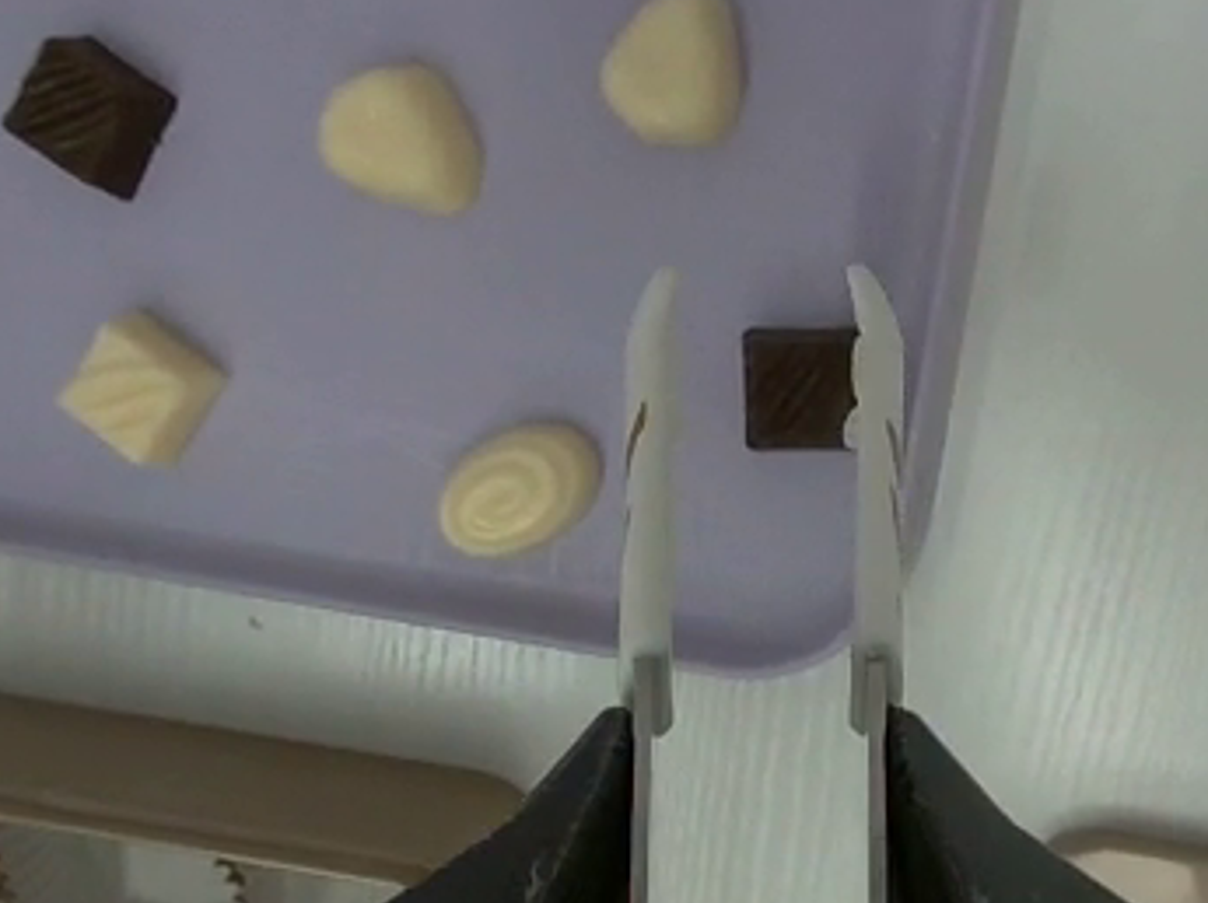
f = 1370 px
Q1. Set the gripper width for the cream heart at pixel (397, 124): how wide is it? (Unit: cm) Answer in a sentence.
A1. The width of the cream heart at pixel (397, 124) is 3.4 centimeters.

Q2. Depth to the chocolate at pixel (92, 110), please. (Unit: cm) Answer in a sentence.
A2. The chocolate at pixel (92, 110) has a depth from the camera of 29.3 centimeters.

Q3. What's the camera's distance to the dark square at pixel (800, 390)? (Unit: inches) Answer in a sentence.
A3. The estimated depth of the dark square at pixel (800, 390) from the camera is 11.5 inches.

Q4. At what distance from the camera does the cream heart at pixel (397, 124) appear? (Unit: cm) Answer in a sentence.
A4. From the viewpoint of this photo, the cream heart at pixel (397, 124) is 28.7 centimeters away.

